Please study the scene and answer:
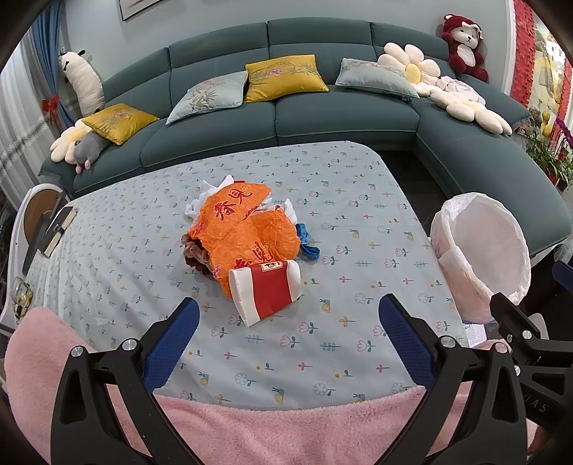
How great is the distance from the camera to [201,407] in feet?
0.622

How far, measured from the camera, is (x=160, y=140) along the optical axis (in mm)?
893

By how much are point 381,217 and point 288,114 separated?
0.716m

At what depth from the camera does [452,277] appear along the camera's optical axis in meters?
0.271

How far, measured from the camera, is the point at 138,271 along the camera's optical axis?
1.134 feet

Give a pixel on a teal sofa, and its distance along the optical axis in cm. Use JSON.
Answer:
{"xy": [286, 118], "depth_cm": 86.5}

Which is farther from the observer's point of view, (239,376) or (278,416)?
(239,376)

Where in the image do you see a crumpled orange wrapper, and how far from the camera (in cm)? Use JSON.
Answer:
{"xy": [238, 229], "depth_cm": 27.9}

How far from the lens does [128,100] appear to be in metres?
1.097

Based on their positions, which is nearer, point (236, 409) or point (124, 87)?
point (236, 409)

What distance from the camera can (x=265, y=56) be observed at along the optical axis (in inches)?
42.24

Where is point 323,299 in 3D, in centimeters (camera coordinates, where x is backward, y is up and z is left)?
(-28.9, -9.1, -4.9)

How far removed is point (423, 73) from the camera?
3.249ft

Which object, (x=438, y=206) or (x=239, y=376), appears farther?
(x=438, y=206)

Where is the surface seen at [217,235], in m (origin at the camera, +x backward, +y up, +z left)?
(-0.274, -0.003, 0.090)

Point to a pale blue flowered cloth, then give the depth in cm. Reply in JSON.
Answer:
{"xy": [358, 214], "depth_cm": 38.0}

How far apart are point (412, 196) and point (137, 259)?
1.174 m

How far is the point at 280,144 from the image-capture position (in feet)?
3.023

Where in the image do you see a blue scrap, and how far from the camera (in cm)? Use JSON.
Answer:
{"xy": [310, 251], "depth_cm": 33.4}

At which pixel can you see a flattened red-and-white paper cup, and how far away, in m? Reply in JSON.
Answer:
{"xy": [265, 291], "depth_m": 0.260}

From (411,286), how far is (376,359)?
0.394 feet

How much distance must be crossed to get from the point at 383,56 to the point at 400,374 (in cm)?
159.8

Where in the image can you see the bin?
(483, 250)
